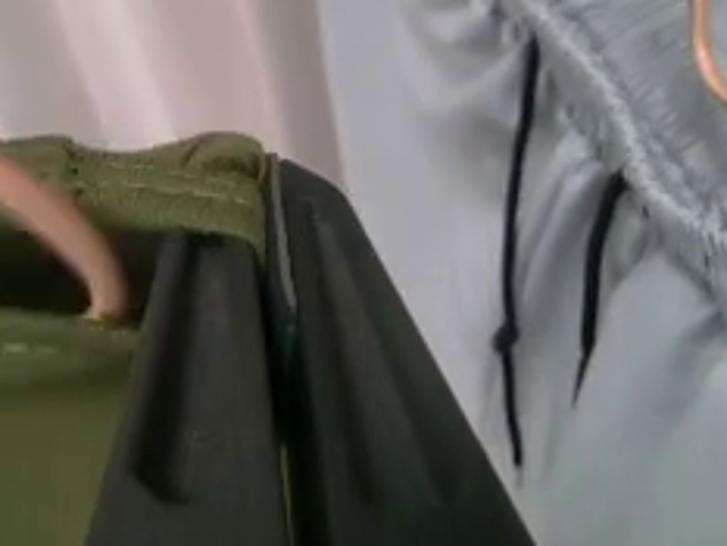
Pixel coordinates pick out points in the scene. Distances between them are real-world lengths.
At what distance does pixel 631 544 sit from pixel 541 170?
0.419 feet

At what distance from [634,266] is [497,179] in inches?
3.33

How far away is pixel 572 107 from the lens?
31.7 centimetres

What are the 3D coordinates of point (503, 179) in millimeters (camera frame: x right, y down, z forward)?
(49, -34, 382)

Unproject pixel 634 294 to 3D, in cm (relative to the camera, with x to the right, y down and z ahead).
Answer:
(7.7, 0.6, 31.6)

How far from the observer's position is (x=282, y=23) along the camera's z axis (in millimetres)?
1165

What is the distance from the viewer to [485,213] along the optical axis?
413mm

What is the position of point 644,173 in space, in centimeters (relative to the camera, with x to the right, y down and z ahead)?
(7.2, -2.7, 28.1)

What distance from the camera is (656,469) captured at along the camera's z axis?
327mm

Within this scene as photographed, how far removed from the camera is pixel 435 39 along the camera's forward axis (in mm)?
384

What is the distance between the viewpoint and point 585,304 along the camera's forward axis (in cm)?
34.2

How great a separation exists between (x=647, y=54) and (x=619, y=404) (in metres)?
0.113

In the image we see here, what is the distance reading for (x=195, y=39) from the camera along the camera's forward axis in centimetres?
120.1

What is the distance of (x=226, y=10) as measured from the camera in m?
1.167

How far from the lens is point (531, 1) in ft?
1.013
